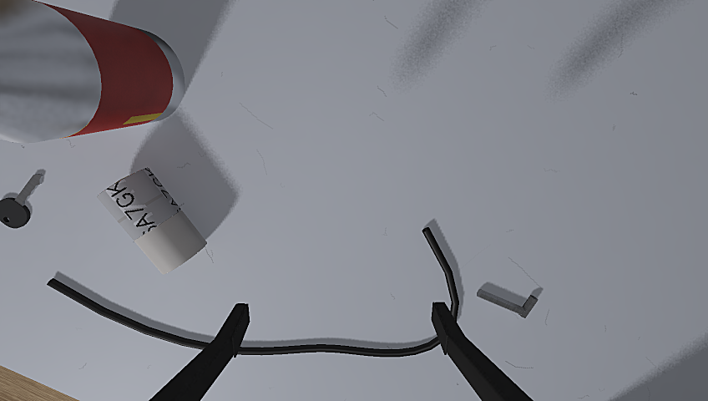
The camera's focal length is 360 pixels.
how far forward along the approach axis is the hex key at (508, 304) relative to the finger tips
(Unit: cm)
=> Roughly 7.6 cm.
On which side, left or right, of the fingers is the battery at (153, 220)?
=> Left.
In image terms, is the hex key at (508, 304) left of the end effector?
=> No.
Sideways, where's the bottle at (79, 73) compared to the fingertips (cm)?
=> My estimate is 9.9 cm to the left.
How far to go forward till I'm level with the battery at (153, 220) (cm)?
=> Approx. 6.1 cm.
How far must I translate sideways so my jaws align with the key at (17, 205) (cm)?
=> From here, 21.8 cm to the left.
